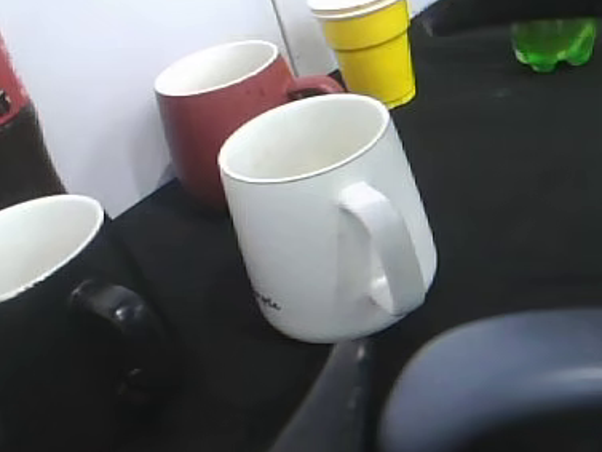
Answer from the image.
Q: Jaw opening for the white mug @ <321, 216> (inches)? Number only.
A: 3.4
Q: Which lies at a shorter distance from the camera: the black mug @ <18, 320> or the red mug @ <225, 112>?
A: black mug
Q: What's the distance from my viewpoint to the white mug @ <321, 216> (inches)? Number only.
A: 12.9
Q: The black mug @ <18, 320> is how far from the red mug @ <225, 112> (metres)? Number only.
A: 0.187
